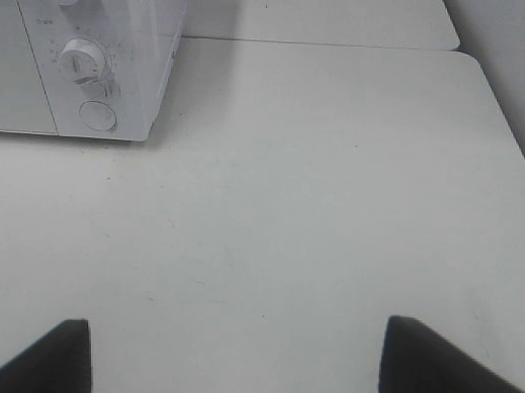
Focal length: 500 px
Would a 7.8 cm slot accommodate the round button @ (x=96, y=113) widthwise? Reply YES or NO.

YES

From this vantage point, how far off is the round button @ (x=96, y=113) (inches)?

approx. 19.8 in

